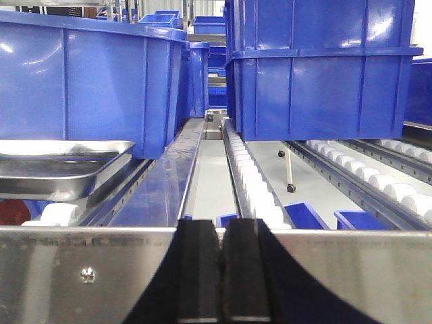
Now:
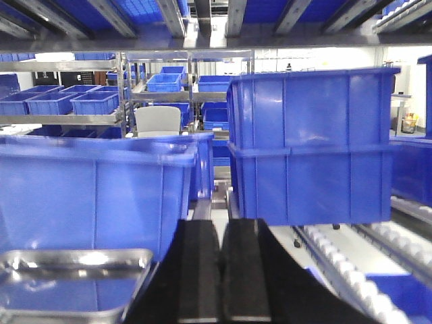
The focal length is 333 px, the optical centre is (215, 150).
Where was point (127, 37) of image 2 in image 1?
out of view
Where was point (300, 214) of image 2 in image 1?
[303, 127]
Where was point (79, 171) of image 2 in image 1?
[43, 41]
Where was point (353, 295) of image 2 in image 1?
[366, 190]
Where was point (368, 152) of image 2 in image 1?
[386, 57]
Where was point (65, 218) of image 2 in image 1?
[30, 100]
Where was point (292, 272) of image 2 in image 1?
on the gripper
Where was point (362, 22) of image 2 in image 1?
out of view
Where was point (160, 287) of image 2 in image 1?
on the gripper
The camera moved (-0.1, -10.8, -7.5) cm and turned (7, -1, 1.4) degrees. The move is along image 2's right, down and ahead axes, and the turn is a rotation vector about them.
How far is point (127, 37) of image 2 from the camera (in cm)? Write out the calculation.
In image 1: out of view, so can't triangulate
Depth ≈ 102.4 cm
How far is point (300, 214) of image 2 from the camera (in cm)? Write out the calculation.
In image 1: (303, 127)
Lens distortion: small
Without the rotation = (303, 127) rotated by (-7, 1, -1.4) degrees = (309, 165)
Shift in y = 165 - 214 = -49 px
Pixels from centre = 165 - 150 = 15 px
Depth = (focal length · move down - pixels from centre · move ahead) / shift = (333 · (-10.8) - 15 · (-7.5)) / (-49) = (-3596.4 - (-112.5)) / (-49) = -3483.9 / (-49) = 71.1 cm
